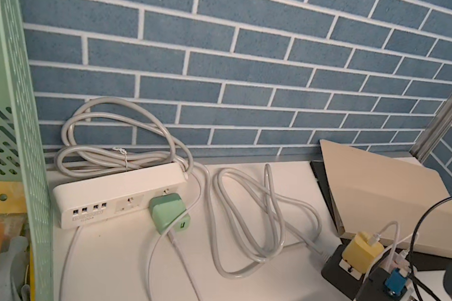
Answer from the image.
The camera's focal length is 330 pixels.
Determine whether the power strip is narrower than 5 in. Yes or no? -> yes
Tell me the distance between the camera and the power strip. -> 15.7 in
